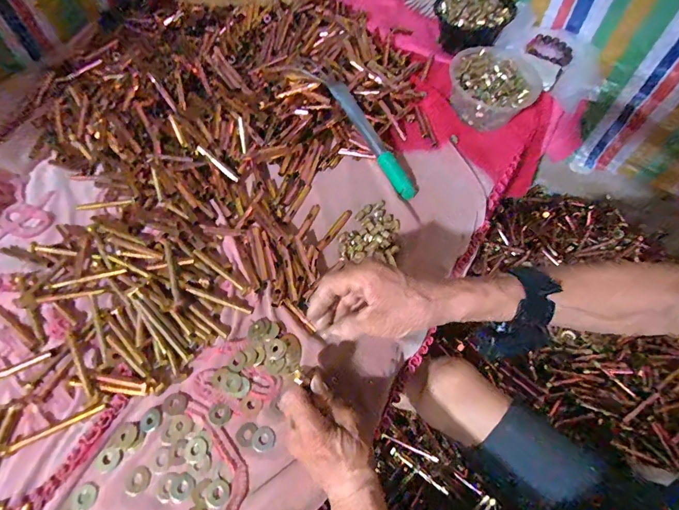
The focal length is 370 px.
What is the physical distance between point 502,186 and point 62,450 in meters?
0.73

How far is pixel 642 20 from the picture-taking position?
698mm

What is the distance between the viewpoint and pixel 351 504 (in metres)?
0.35

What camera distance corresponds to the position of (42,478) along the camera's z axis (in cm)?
39.2

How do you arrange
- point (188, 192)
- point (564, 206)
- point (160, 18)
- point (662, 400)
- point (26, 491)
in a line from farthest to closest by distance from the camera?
point (564, 206)
point (160, 18)
point (662, 400)
point (188, 192)
point (26, 491)

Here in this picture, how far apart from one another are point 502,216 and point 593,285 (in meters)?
0.29

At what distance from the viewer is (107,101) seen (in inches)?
27.33

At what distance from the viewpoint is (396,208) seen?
0.59 m

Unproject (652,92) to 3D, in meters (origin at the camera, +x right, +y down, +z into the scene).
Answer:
(0.688, -0.358, 0.810)

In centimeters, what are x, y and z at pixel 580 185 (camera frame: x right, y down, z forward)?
(80.7, -23.3, 123.2)

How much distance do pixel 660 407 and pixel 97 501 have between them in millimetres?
964

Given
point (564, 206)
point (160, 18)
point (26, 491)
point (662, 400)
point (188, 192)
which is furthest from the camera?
point (564, 206)

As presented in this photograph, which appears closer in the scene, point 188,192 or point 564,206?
point 188,192

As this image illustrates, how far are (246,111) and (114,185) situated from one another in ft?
0.83

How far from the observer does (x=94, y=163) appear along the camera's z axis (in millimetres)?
635

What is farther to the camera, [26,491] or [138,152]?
[138,152]

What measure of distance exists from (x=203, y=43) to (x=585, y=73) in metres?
0.82

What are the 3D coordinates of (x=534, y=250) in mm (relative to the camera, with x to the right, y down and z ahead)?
(513, -13, 969)

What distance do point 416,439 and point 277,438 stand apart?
373 mm

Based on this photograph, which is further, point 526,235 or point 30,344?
point 526,235

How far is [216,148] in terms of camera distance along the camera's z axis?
0.63 meters

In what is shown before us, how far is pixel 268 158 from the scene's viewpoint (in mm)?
649

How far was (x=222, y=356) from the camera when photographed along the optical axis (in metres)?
0.47
